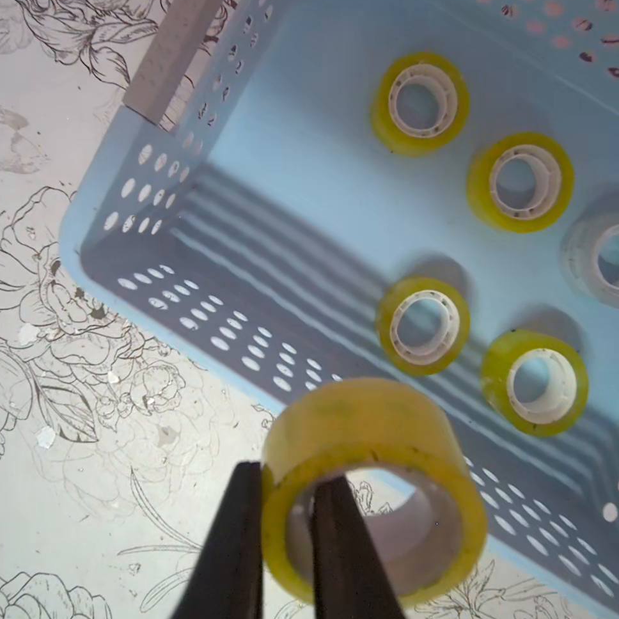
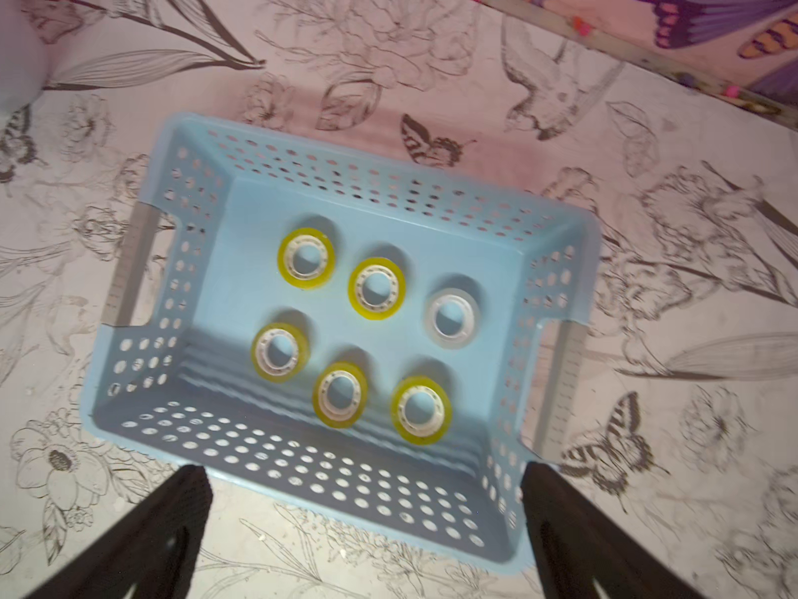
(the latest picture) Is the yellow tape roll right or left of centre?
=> Left
